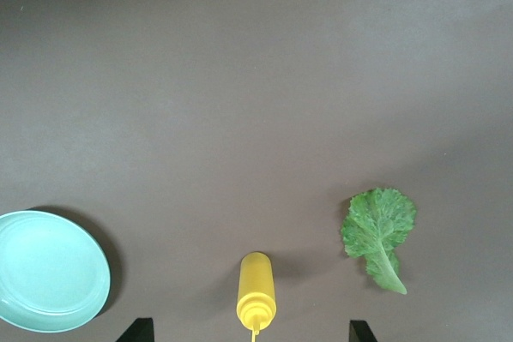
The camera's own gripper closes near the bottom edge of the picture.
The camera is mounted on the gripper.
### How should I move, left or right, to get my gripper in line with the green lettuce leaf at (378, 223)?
right

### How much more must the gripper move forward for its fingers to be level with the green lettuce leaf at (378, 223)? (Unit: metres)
0.335 metres

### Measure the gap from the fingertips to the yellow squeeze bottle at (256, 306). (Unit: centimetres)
22.8 centimetres

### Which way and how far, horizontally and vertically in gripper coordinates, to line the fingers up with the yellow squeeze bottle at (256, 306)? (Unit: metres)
0.011 metres left, 0.081 metres down

